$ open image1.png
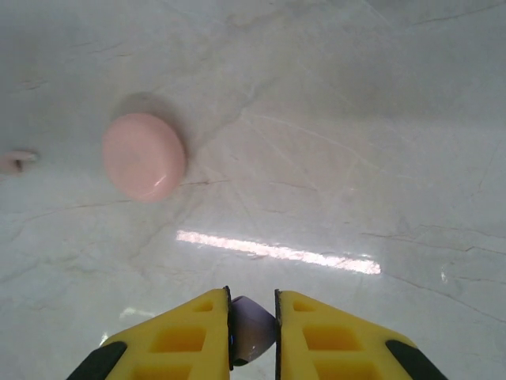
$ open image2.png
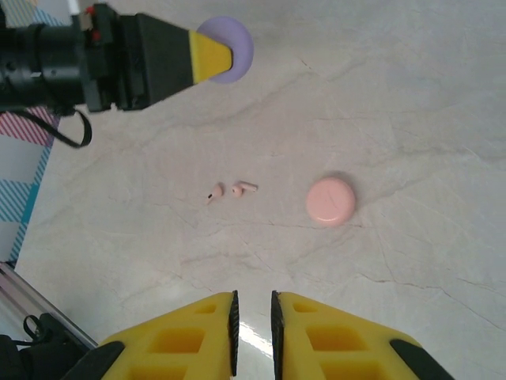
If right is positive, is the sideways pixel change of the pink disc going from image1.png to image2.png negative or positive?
positive
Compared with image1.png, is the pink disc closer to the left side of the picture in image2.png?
no
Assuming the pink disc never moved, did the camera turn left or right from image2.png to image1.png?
right
